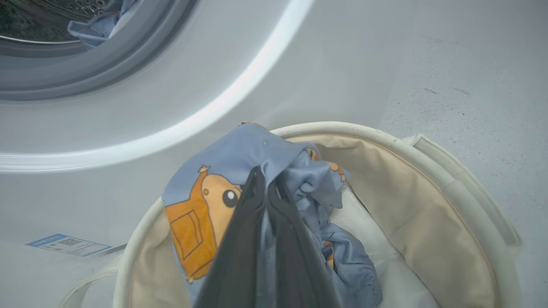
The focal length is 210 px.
real distance the spot at pixel [252, 109] to the spot at pixel [65, 116] - 17.6 cm
distance between the spot at pixel [275, 104] and the spot at pixel [247, 90] - 3.4 cm
the spot at pixel [275, 104] observed depth - 22.1 cm
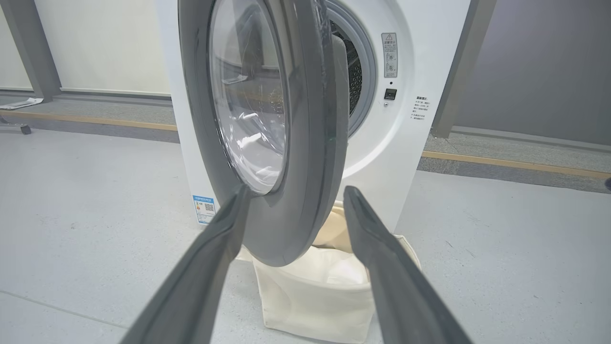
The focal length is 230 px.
real distance the spot at pixel [175, 175] to the spot at pixel [521, 26] - 189.1 cm
distance between the spot at pixel [415, 206] and the spot at pixel [99, 143] - 169.0 cm
the spot at pixel [175, 175] observed depth - 104.7 cm
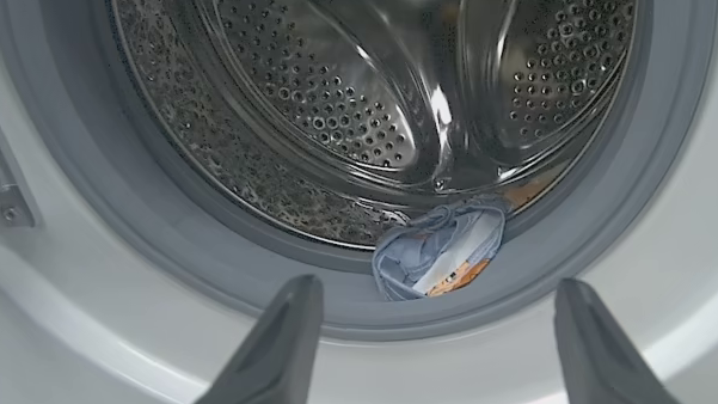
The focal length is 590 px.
real distance the spot at pixel [74, 393] to the spot at pixel [54, 139] - 16.8 cm
distance between the spot at pixel [16, 159] and the spot at pixel [201, 338] - 13.8 cm
the spot at pixel [16, 159] observed depth - 33.1 cm
